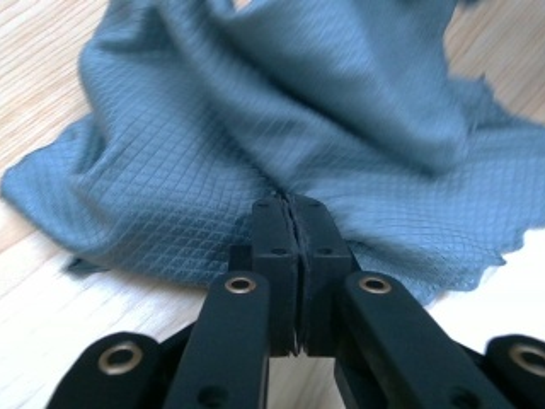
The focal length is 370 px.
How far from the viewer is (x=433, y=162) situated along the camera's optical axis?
0.339 ft

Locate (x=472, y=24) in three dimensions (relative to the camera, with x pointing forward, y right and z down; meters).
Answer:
(0.157, 0.082, -0.074)

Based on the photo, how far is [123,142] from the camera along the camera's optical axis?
3.50 inches

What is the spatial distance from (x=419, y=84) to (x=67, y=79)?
0.128 m

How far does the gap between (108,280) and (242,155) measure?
0.055 meters

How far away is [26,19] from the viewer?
0.154m

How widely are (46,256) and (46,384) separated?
0.121ft

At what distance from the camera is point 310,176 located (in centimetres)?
10.3

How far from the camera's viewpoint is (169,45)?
11.3cm

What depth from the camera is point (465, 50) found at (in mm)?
151

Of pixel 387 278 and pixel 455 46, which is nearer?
pixel 387 278

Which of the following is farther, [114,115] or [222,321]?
[114,115]

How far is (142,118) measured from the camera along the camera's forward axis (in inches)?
3.68

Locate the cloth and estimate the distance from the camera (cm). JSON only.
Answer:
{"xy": [271, 109], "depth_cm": 11.1}

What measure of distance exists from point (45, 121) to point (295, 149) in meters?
0.098

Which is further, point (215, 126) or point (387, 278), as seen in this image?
point (215, 126)

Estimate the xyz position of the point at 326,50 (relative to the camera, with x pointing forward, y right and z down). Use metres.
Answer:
(0.103, 0.015, -0.043)

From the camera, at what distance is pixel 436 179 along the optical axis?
0.106m
